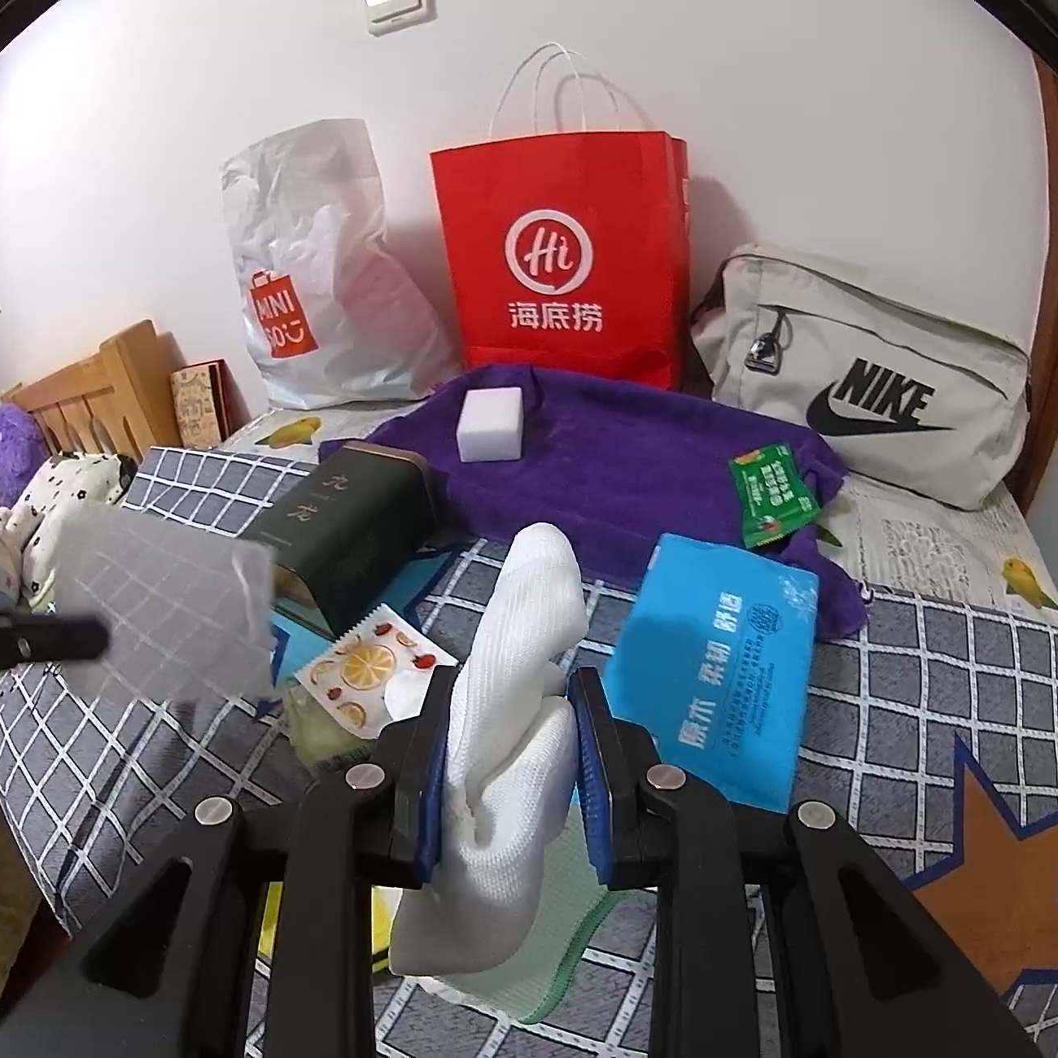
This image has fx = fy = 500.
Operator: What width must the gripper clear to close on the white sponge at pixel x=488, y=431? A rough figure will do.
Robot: 5 cm
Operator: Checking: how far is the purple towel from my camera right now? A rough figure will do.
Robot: 40 cm
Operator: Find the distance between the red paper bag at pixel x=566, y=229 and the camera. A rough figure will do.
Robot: 38 cm
